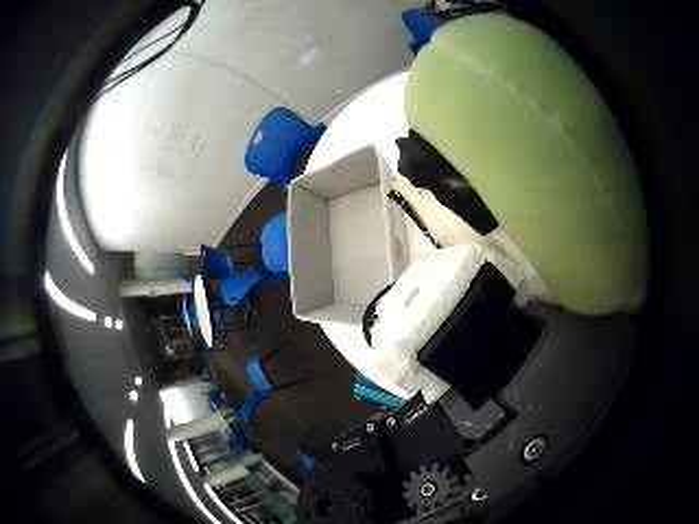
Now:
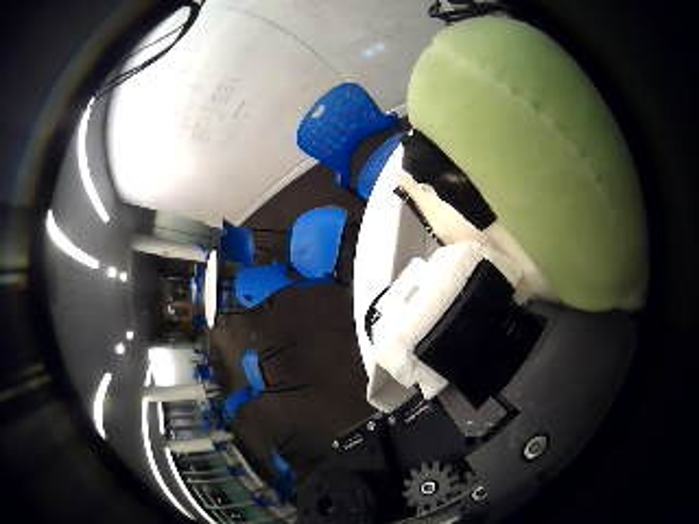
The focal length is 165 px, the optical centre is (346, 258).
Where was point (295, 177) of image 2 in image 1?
[258, 192]
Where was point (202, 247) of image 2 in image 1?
[185, 278]
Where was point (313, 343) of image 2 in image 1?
[304, 337]
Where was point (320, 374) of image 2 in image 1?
[317, 363]
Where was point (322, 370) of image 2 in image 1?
[317, 359]
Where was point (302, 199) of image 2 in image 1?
[267, 211]
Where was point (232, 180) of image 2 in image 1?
[200, 207]
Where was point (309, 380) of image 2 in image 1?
[309, 373]
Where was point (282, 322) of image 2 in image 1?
[274, 326]
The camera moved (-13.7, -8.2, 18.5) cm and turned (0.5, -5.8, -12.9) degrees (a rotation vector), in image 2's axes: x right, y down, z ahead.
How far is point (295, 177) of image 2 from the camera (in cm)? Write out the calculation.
Match in image 1: (258, 192)
Lens distortion: too large to triangulate
Estimated depth: about 223.6 cm
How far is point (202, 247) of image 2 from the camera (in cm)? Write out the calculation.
Match in image 1: (185, 278)
Lens distortion: too large to triangulate
Estimated depth: about 390.5 cm
